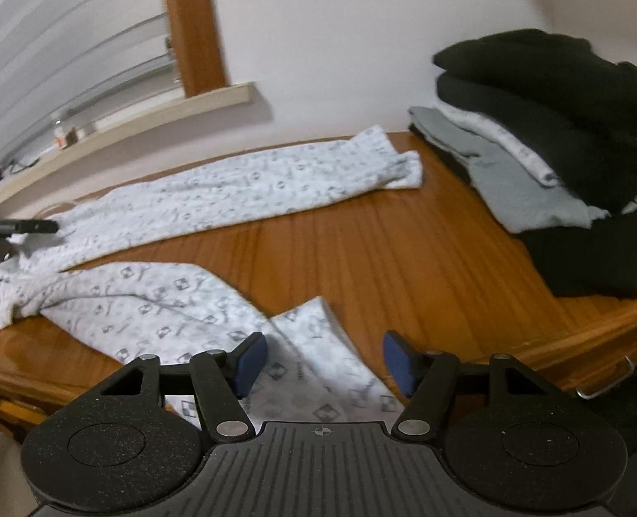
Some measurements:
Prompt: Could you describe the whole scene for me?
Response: A white garment with a small dark pattern lies spread out on a wooden surface, with a pile of folded black, grey and white clothes at the right. Behind it are a pale wall and part of a window with a sill. A black gripper with blue-tipped fingers reaches in from the bottom edge.

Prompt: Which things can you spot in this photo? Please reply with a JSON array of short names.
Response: ["patterned white garment", "wooden table", "stack of folded clothes", "black gripper", "window", "window sill", "wall"]

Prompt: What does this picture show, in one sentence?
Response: A dark gripper is poised in front of a wooden table holding a patterned white garment and a stack of folded clothes.

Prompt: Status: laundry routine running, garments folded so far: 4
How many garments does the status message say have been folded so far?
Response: 4 garments

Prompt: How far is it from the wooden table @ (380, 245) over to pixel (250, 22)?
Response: 15.5 inches

